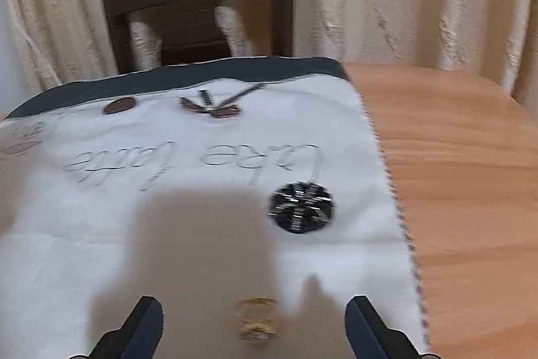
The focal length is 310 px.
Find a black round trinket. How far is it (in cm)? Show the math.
Pixel: (300, 207)
Edges: (269, 207), (333, 207)
Size in pixels = 333 - 269 = 64 px
True size: about 4.1 cm
Distance = focal length * true size / size in pixels = 310 * 4.1 / 64 = 19.9 cm
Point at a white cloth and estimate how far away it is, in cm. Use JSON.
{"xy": [83, 211], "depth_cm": 23.0}
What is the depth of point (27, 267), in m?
0.193
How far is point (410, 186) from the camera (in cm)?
22.0
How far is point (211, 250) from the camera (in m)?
0.191
